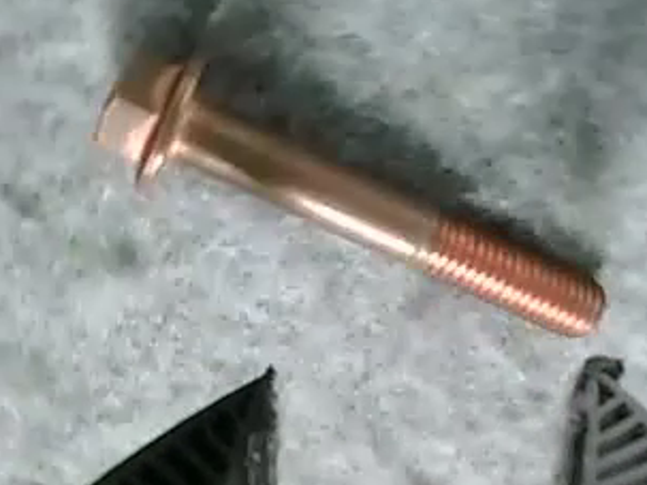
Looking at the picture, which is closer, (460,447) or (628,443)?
(628,443)

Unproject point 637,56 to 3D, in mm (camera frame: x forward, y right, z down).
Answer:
(132, 42, -25)

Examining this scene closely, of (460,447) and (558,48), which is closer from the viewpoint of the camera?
(558,48)

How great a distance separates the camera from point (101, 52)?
5.49 inches

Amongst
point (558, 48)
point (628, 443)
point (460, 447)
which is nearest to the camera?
point (628, 443)

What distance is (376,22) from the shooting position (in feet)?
0.438

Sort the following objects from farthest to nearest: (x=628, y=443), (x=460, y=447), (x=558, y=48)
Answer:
(x=460, y=447), (x=558, y=48), (x=628, y=443)

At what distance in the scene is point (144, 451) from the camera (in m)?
0.117

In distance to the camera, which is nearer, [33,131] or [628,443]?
[628,443]

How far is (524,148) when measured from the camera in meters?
0.139

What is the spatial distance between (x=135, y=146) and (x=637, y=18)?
0.073 metres

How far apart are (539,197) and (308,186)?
34 millimetres

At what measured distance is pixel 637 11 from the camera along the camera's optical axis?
0.130 metres

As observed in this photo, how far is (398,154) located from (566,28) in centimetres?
2.9

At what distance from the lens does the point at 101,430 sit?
0.171 meters

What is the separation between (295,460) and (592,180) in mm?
70

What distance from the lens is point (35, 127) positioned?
5.71 inches

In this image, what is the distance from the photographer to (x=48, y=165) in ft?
0.485

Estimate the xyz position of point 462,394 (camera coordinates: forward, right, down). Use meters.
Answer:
(0.158, 0.023, 0.025)

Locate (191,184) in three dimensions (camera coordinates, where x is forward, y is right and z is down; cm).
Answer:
(15.0, -2.1, -0.9)

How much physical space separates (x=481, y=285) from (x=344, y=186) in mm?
26

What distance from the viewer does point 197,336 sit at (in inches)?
6.29

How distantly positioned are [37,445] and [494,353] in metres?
0.084
